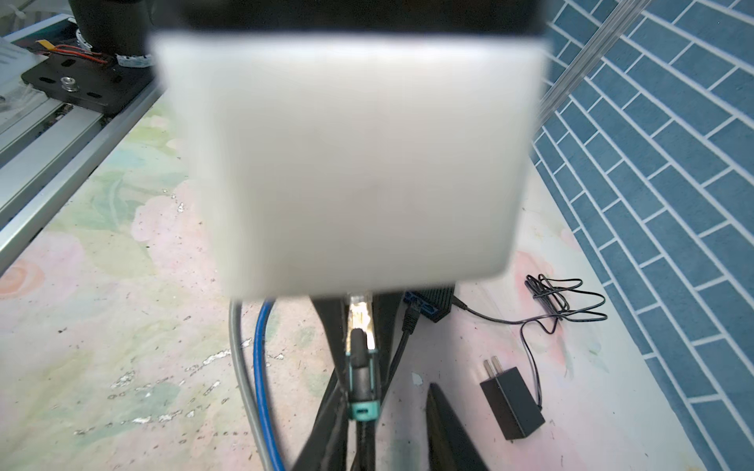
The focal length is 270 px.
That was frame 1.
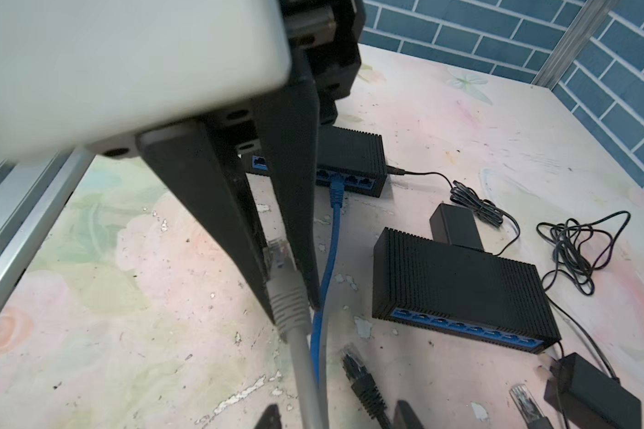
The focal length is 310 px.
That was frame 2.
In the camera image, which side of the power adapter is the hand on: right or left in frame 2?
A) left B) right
A) left
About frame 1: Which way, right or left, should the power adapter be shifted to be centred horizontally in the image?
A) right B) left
B) left
